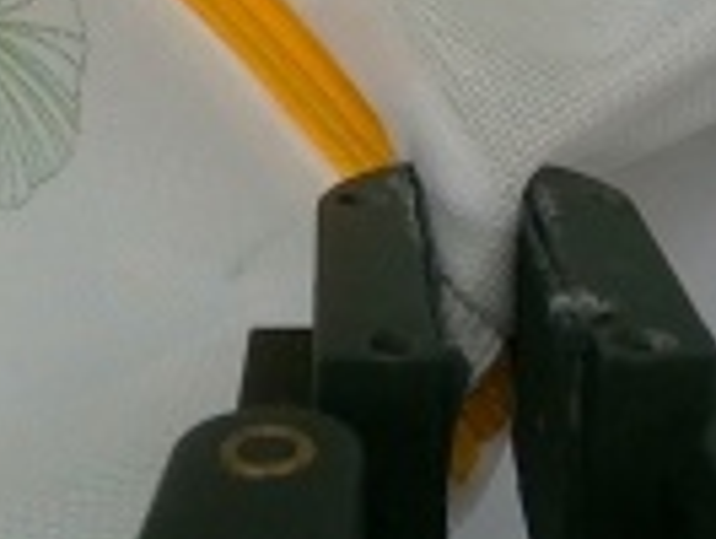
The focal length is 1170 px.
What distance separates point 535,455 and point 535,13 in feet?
0.172

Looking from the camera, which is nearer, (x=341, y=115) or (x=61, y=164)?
(x=341, y=115)

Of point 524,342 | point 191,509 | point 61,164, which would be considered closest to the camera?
point 191,509

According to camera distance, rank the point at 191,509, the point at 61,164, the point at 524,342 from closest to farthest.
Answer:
the point at 191,509 → the point at 524,342 → the point at 61,164

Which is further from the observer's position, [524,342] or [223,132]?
[223,132]

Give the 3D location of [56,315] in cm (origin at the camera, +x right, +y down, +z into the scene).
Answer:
(-4.3, 0.6, 16.8)

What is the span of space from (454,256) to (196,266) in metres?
0.064

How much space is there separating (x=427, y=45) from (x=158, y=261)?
0.064 m

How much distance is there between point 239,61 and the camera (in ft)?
0.513

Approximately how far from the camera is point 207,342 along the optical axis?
0.508 feet

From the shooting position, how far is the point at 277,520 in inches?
2.64

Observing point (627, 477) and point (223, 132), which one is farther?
point (223, 132)

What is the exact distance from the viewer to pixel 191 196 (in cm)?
16.6

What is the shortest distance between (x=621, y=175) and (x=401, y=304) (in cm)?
6.8

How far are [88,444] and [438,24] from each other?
69 millimetres

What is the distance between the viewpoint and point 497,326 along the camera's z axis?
0.104 metres

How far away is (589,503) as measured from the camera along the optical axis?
0.079 m

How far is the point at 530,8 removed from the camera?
0.407ft

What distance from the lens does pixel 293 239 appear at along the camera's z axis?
0.154m

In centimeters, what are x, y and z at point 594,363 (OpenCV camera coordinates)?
(1.6, 0.6, 7.8)

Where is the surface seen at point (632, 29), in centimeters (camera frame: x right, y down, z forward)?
(2.8, -2.5, 12.0)

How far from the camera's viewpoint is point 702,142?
0.143 metres

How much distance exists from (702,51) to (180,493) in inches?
3.01
